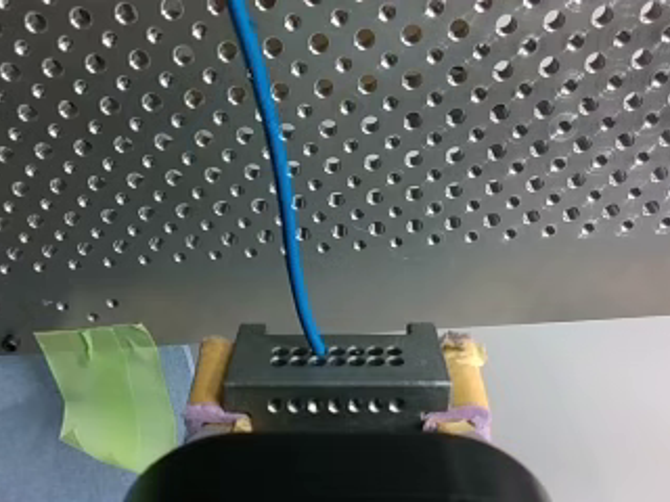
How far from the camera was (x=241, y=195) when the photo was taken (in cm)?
32.2

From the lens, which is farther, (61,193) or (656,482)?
(656,482)

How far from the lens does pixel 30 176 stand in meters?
0.317

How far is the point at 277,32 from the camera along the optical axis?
27.3 centimetres

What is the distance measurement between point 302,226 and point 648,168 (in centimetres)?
17.4

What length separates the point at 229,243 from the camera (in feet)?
1.119

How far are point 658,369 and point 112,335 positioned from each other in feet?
1.142

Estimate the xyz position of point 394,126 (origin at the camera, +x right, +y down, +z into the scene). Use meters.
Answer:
(0.028, -0.059, 0.299)

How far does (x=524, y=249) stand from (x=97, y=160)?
0.226 meters

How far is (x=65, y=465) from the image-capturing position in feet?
1.543

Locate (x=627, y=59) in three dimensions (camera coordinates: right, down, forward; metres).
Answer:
(0.127, -0.083, 0.278)

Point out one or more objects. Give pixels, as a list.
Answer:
- cable (283, 176)
- black connector (336, 385)

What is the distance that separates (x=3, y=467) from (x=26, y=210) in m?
0.247

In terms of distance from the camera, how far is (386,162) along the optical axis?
31.1 centimetres

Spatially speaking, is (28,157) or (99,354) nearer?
(28,157)

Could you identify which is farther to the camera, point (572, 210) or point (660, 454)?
point (660, 454)

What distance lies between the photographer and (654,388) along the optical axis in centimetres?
42.1

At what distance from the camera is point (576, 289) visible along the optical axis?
1.180ft
